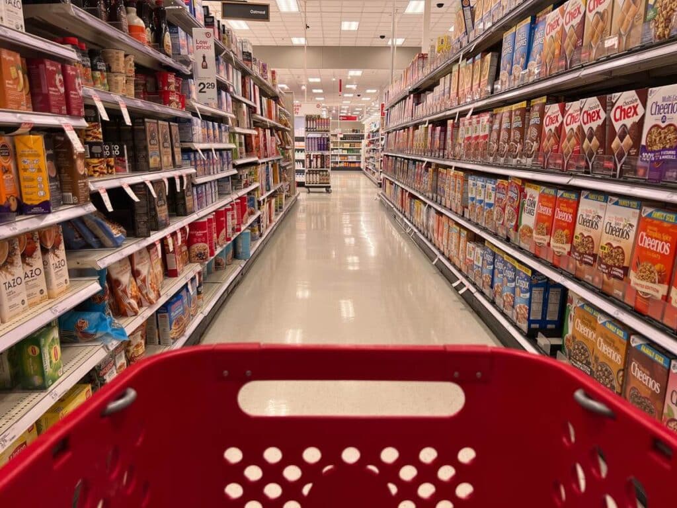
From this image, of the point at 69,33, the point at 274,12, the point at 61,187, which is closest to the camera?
the point at 61,187

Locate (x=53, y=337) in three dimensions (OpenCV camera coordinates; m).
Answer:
(-1.03, 0.30, 1.65)

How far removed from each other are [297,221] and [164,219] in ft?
19.2

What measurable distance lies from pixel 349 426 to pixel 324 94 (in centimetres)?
2567

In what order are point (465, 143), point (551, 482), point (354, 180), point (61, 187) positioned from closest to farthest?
point (551, 482), point (61, 187), point (465, 143), point (354, 180)

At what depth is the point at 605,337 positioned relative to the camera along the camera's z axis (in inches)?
75.4

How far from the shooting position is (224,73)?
4090 millimetres

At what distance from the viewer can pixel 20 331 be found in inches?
54.7

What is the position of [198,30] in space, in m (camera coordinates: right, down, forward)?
(-0.98, -1.58, 3.22)

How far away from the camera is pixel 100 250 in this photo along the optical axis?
2.06 metres

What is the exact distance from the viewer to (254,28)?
12297mm

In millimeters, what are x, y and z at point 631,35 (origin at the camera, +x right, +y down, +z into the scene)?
(1110, -829, 1737)

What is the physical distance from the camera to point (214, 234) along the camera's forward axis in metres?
3.68

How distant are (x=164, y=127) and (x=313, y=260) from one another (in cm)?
299

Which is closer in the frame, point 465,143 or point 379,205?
point 465,143

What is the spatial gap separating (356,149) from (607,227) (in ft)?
80.2

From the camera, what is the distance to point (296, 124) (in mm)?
15242

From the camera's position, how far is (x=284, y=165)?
9672mm

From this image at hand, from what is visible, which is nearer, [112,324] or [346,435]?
[346,435]

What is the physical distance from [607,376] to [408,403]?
949mm

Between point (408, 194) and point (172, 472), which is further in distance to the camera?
point (408, 194)

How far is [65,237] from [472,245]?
2.89m

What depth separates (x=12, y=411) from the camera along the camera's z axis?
56.9 inches
